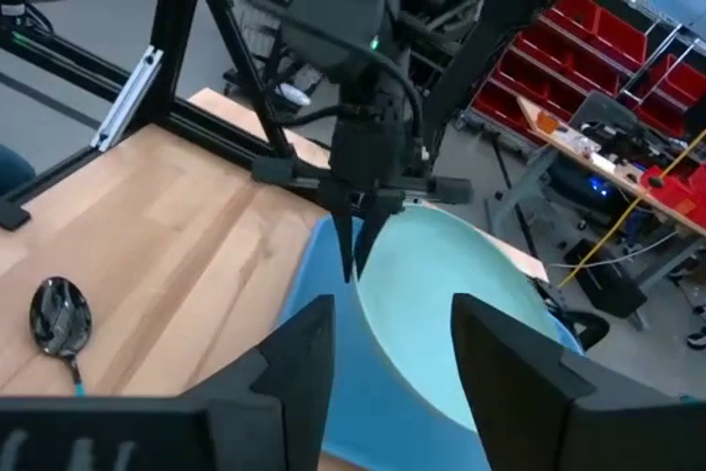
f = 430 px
> How far forward, along the gripper's axis, is the spoon from the tips of the jaws, in cm? Leave out the unit.
17.8
> Is the target, the spoon, left or right of where the fingers are?
left
